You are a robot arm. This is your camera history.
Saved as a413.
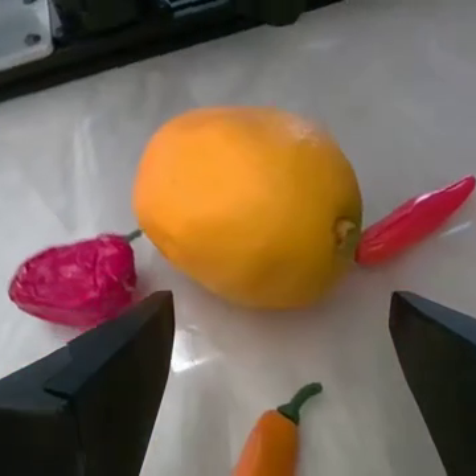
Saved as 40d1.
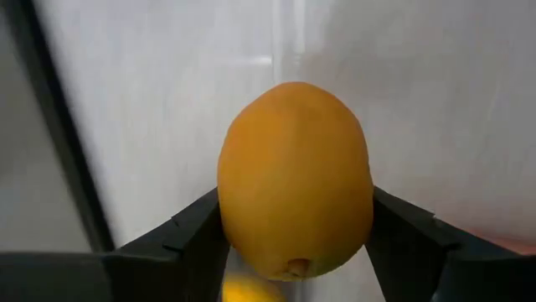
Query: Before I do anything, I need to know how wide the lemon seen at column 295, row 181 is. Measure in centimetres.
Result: ~5.0 centimetres
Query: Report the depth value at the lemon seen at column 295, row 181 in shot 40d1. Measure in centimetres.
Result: ~7.7 centimetres
